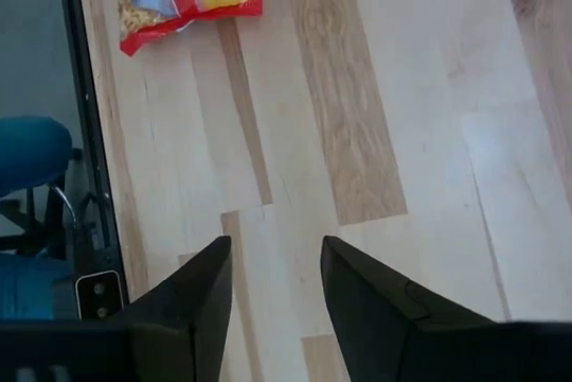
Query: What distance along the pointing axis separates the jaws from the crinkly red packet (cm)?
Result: About 19.0 centimetres.
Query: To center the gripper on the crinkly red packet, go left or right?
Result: Left, no doubt.
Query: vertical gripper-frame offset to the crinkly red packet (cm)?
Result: Move 9.0 centimetres up.
